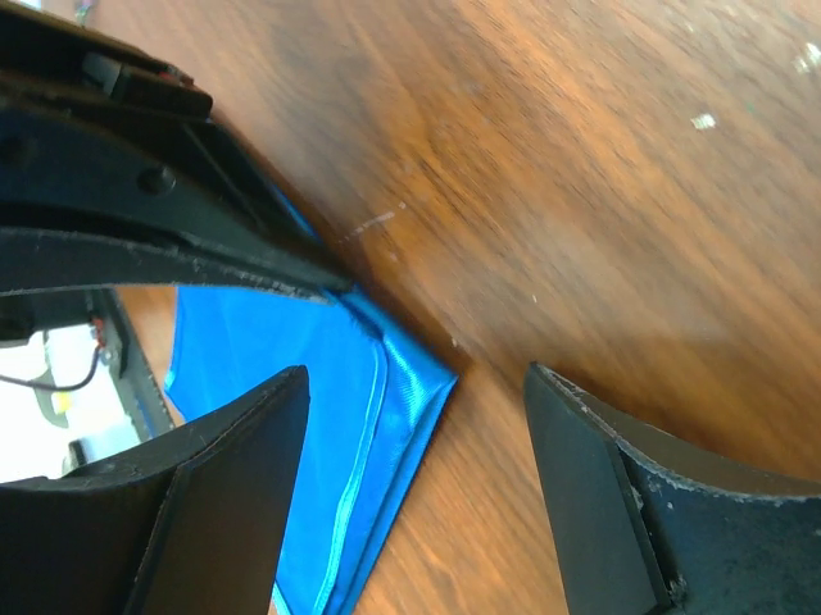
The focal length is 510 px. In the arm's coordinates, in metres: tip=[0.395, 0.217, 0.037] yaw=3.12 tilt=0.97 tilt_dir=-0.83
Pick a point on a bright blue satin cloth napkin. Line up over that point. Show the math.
Bright blue satin cloth napkin: at (380, 391)
Going straight down, the gripper lands at: (475, 355)
Error right in the image ~ -0.038 m
Error up in the image ~ -0.021 m
Image right, in the arm's axes = (cos(yaw), sin(yaw)) = (cos(3.12), sin(3.12)) = (-1.000, 0.022)
Image up, in the arm's axes = (-sin(yaw), cos(yaw)) = (-0.022, -1.000)
Move = error right * image right + error up * image up = -0.038 * (-1.000, 0.022) + (-0.021) * (-0.022, -1.000) = (0.038, 0.020) m
New position = tip + move = (0.395, 0.217) + (0.038, 0.020) = (0.433, 0.237) m
Length of the move = sqrt(0.038**2 + 0.020**2) = 0.043 m
Lined up before the move (within 0.02 m)? 0.043 >= 0.02, so no
